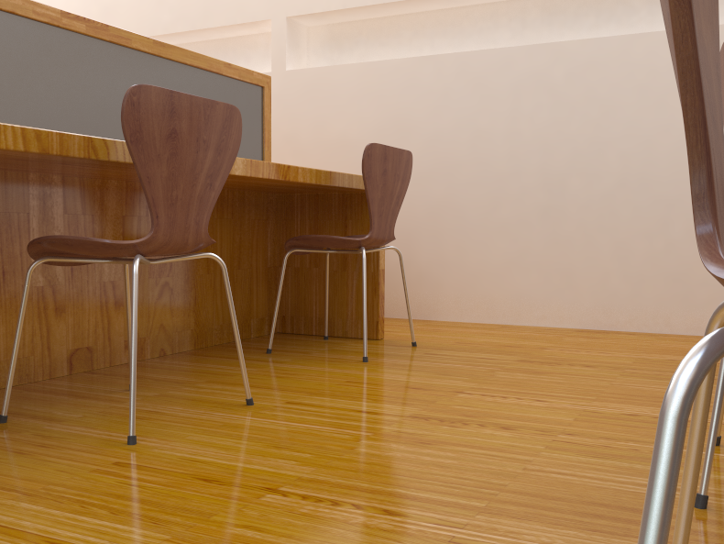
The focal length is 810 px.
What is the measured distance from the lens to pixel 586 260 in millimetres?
3480

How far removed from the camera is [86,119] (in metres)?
2.36

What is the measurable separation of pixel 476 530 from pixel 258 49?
3705mm

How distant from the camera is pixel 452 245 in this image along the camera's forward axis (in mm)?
3736

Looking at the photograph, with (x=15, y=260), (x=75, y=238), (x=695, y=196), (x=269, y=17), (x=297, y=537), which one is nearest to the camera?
(x=695, y=196)

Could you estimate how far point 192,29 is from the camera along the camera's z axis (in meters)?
4.31

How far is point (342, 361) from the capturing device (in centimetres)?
255

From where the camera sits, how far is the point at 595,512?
119cm

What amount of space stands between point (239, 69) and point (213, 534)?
2.28 m

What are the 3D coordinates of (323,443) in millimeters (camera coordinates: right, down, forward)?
(-73, 330, 1554)

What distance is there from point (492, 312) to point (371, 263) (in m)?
0.84

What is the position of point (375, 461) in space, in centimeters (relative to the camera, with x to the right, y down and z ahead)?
(2, 34, 143)

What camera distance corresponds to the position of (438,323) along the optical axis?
12.0 feet

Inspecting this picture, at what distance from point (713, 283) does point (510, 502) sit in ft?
7.78

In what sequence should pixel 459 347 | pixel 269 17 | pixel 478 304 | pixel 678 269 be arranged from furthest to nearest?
pixel 269 17 > pixel 478 304 > pixel 678 269 > pixel 459 347

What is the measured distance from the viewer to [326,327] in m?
3.06

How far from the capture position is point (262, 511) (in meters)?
1.17

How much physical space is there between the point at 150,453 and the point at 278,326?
1801 mm

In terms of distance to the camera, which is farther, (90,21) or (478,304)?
(478,304)

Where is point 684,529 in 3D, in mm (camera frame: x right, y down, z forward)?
(263, 211, 670)

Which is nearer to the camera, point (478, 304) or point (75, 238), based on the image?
point (75, 238)

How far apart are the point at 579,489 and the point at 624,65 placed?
251 cm

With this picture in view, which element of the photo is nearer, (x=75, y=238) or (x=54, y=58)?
(x=75, y=238)
